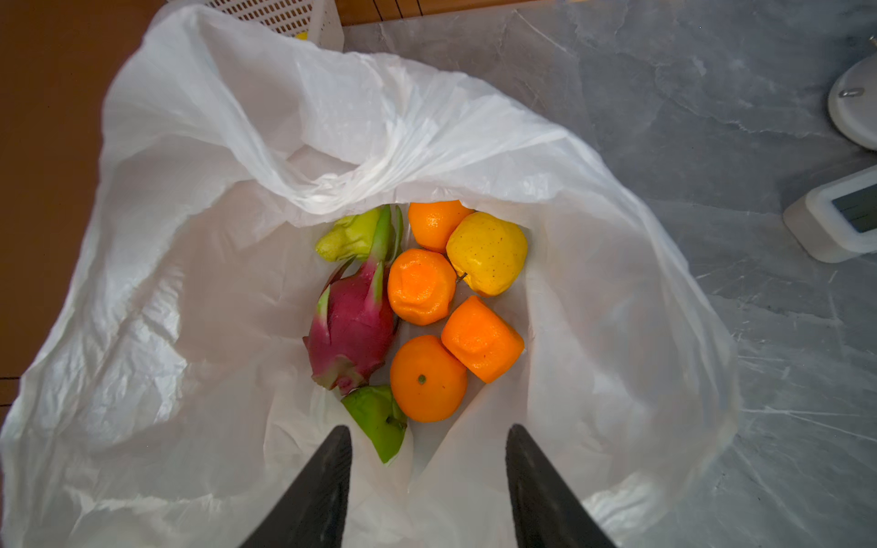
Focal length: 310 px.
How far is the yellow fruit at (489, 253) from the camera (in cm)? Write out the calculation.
Real span ≈ 7.1 cm
Opposite edges: (456, 228), (518, 275)
Apparent span = √((518 - 456)² + (275 - 228)²) = 78 px
Distance = focal length · real span / apparent span = 310 · 7.1 / 78 = 28.2 cm
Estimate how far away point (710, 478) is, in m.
0.241
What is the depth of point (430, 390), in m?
0.275
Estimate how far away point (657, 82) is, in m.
0.331
